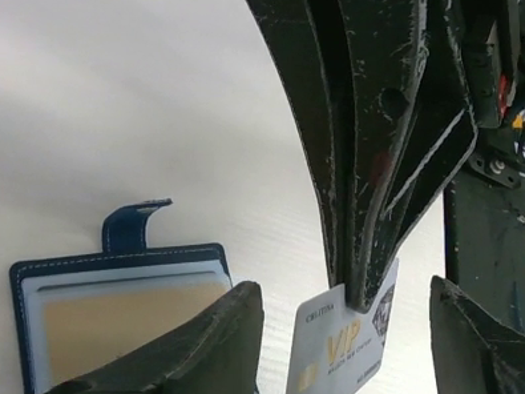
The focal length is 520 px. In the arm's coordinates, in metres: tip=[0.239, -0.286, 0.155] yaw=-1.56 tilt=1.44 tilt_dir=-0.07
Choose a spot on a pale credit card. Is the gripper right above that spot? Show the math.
Pale credit card: at (338, 341)
Spot straight below the gripper: (315, 312)
Offset right in the picture ≈ 0.018 m
Offset up in the picture ≈ -0.001 m
Picture right, in the arm's axes = (cos(yaw), sin(yaw)) = (cos(-1.56), sin(-1.56)) = (0.011, -1.000)
Picture up, in the arm's axes = (-sin(yaw), cos(yaw)) = (1.000, 0.011)
Move = offset right × picture right + offset up × picture up = 0.018 × (0.011, -1.000) + (-0.001) × (1.000, 0.011) = (-0.001, -0.018) m
New position = tip + move = (0.239, -0.286) + (-0.001, -0.018) = (0.238, -0.304) m
Length of the move = √((-0.001)² + (-0.018)²) = 0.018 m
Lined up (within 0.02 m)? 0.018 < 0.02, so yes
